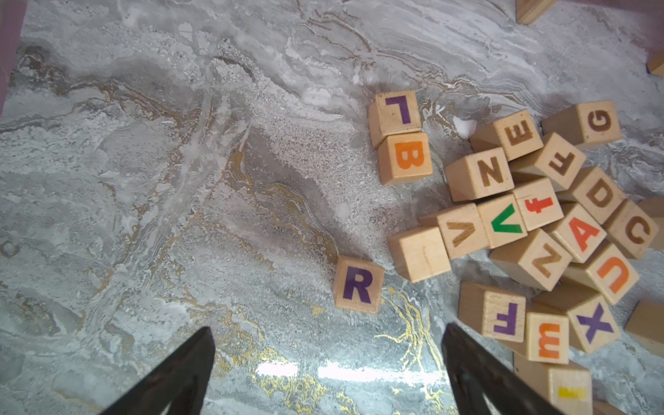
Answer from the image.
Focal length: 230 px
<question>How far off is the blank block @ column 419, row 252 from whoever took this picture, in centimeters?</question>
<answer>15.8 centimeters</answer>
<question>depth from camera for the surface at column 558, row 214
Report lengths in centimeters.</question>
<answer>16.5 centimeters</answer>
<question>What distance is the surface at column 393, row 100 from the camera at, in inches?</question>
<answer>6.6 inches</answer>
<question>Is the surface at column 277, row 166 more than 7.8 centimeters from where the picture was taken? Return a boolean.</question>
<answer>true</answer>
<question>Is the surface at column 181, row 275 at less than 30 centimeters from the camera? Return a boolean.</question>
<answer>true</answer>
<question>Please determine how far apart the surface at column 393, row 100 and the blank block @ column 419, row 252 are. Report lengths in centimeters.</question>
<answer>10.3 centimeters</answer>
